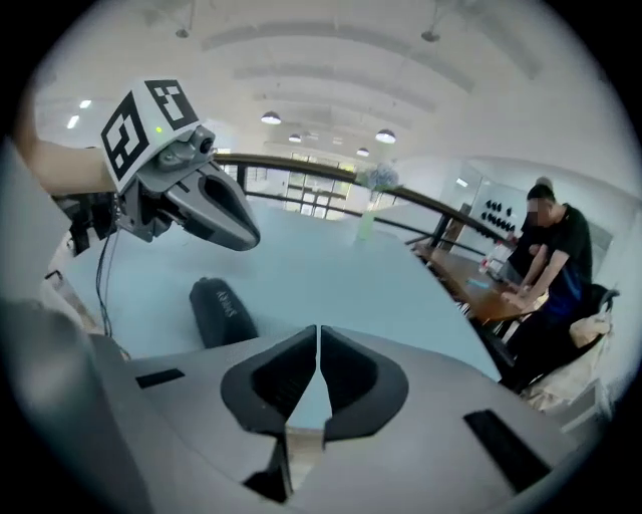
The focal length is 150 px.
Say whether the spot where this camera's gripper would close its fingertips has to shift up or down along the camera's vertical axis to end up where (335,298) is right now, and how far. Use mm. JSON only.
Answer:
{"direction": "down", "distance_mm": 42}

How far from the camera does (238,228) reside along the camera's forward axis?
5.68 inches

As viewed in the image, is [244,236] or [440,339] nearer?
[244,236]

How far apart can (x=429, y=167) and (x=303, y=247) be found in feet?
13.897

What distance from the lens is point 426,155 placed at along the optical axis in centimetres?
300.6

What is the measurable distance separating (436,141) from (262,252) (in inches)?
177.86

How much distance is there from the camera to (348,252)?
500mm

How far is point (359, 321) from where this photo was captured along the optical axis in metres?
0.265

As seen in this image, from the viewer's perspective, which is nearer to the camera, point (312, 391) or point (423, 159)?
point (312, 391)

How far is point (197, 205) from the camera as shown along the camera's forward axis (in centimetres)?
10.9

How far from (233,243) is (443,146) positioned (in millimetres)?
4374

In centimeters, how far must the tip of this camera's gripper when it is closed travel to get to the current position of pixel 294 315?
15.8

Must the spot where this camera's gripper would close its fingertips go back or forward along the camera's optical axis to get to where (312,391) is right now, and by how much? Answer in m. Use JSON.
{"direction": "forward", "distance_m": 0.045}

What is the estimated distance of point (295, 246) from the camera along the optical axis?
1.504 ft

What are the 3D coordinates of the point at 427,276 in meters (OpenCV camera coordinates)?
(0.378, 0.085, 0.471)

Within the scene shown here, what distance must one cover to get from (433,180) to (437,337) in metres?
4.010

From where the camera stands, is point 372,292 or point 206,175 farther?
point 372,292

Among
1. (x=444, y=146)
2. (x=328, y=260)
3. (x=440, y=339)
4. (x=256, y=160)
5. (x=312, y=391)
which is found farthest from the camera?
(x=444, y=146)

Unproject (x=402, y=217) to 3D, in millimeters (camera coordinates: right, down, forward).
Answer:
(1391, -607, 2378)

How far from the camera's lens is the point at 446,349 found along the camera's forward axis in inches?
8.72

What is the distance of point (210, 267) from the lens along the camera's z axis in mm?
291

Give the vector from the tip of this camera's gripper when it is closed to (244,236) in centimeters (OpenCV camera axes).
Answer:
(-7.4, -7.0, 4.1)

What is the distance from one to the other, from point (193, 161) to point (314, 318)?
10.88 inches

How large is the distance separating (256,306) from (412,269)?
1.666 feet

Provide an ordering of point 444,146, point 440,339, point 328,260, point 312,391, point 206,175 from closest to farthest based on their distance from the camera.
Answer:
point 206,175 → point 312,391 → point 440,339 → point 328,260 → point 444,146

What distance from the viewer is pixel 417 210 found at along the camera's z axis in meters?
2.300

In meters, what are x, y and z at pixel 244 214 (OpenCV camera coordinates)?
(-0.089, -0.044, 0.160)
